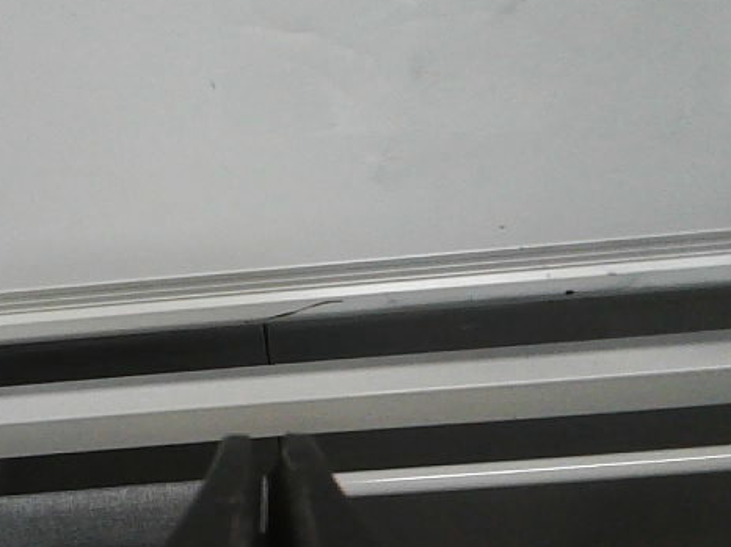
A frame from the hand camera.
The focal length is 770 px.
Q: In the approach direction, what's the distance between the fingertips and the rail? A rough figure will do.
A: 12 cm
